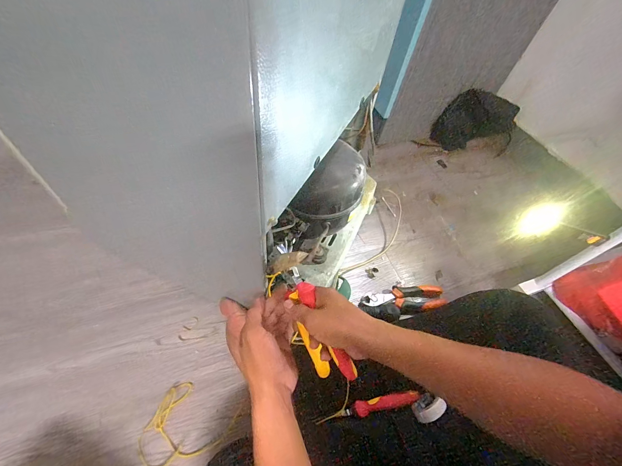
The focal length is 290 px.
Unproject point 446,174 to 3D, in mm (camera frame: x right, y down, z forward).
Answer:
(432, -185, 910)

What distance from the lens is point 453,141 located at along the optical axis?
94.3cm

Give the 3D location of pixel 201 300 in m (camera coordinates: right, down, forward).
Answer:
(-0.222, 0.137, 0.580)

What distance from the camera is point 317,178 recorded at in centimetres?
47.8

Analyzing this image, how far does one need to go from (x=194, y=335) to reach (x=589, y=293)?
76.2 cm

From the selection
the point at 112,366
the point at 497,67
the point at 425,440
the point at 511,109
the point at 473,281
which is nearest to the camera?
the point at 425,440

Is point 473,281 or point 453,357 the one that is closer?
point 453,357

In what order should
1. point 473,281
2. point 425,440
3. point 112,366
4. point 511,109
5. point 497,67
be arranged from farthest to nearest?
point 511,109
point 497,67
point 473,281
point 112,366
point 425,440

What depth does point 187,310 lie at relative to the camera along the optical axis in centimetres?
57.2

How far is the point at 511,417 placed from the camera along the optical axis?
29.8cm

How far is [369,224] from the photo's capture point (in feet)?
2.430

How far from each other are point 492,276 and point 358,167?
17.08 inches

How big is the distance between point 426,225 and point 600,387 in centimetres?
52.3

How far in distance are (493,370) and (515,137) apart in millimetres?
950

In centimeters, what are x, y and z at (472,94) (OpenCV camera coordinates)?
(50.0, -43.0, 88.6)

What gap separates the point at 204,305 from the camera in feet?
1.883

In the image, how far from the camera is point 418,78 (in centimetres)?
79.5

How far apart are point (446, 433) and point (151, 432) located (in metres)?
0.440

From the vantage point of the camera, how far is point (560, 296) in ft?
1.953

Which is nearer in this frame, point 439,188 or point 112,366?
point 112,366

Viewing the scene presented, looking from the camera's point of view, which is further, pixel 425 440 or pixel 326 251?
pixel 326 251

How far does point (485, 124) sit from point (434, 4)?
17.60 inches

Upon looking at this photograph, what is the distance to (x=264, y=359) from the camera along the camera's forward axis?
0.339 meters
